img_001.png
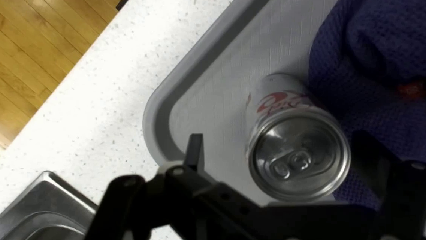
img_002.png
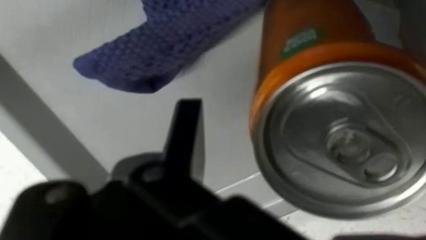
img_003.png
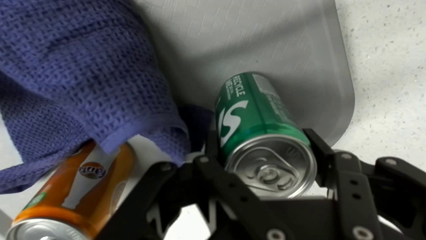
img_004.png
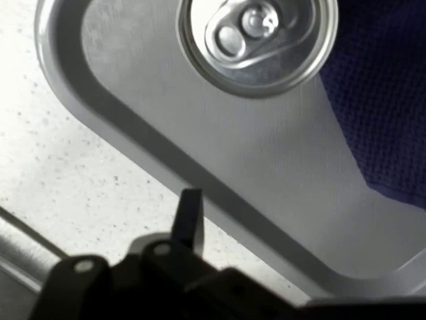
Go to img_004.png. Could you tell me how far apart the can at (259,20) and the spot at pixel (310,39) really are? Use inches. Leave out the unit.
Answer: 0.7
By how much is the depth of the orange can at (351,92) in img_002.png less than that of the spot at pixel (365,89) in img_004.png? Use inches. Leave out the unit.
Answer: 4.0
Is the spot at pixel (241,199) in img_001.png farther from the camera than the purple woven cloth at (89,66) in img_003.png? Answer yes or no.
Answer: no
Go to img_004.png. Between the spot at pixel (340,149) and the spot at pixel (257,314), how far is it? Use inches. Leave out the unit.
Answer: 8.1
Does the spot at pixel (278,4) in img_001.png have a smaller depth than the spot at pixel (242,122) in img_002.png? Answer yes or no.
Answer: yes
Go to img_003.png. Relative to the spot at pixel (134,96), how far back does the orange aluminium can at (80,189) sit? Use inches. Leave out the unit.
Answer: 1.7
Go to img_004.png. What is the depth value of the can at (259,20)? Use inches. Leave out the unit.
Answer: 5.8
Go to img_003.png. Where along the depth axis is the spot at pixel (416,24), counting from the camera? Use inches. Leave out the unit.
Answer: 8.2
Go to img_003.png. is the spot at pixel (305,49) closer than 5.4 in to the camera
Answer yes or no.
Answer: no
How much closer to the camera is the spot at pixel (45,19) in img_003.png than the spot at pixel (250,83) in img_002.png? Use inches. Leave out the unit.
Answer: 4.8
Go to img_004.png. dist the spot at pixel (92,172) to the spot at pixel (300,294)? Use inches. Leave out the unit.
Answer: 6.8
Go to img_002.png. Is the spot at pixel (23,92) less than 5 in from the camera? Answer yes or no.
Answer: no
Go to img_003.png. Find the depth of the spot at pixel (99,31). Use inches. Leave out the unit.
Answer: 6.0
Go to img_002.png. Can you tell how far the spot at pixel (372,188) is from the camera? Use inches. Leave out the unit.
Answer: 6.2
